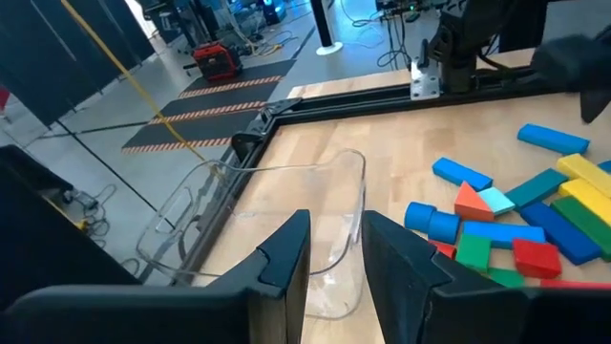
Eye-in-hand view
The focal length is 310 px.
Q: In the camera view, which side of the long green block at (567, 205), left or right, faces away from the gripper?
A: Right.
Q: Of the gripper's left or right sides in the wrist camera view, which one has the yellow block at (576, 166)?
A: Right.
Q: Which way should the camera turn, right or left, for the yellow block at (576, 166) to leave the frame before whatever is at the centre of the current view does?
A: Left.
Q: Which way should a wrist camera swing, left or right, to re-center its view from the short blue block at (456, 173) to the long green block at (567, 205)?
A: Right.
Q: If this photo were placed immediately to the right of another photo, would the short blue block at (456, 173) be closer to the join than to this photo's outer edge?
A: No.
